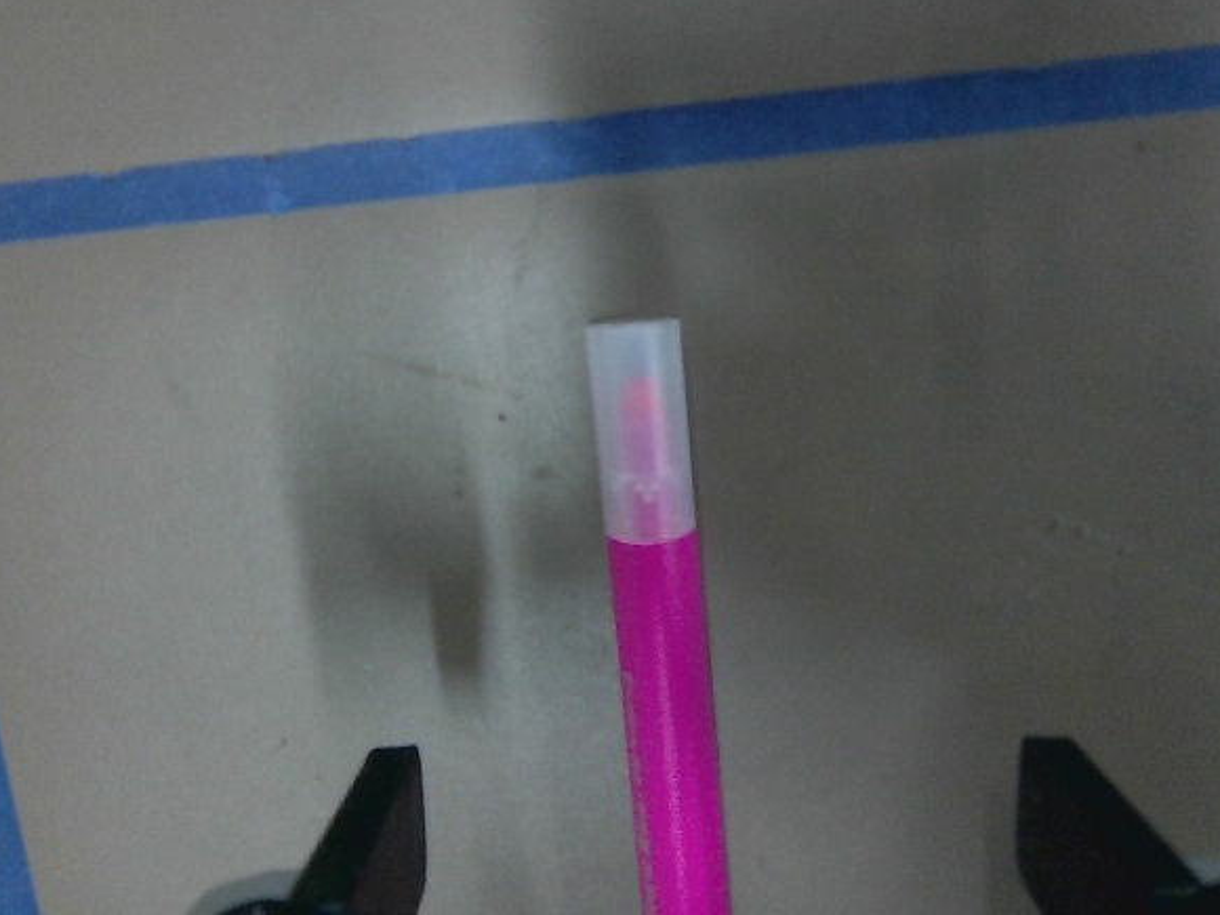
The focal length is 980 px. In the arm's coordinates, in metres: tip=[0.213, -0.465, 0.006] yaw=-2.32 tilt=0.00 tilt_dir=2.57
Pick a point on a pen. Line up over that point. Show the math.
Pen: pixel (667, 684)
Where the gripper would land: (709, 729)
Gap right in the picture ≈ -0.007 m
Gap up in the picture ≈ 0.009 m
Picture right, in the arm's axes = (cos(yaw), sin(yaw)) = (cos(-2.32), sin(-2.32)) = (-0.681, -0.732)
Picture up, in the arm's axes = (-sin(yaw), cos(yaw)) = (0.732, -0.681)
Move = gap right × picture right + gap up × picture up = -0.007 × (-0.681, -0.732) + 0.009 × (0.732, -0.681) = (0.011, -0.001) m
Goal = tip + move = (0.213, -0.465) + (0.011, -0.001) = (0.224, -0.466) m
Distance to move = √(0.011² + (-0.001)²) = 0.011 m
Lined up before moving (within 0.02 m)? 0.011 < 0.02, so yes
